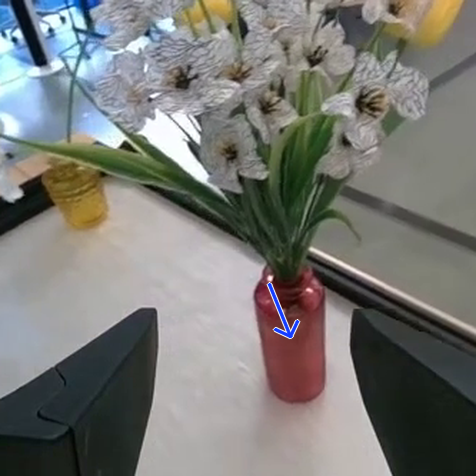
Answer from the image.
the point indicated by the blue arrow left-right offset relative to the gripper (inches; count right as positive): 1.5
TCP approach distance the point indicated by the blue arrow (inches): 8.0
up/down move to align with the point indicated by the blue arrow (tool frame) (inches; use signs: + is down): 4.8
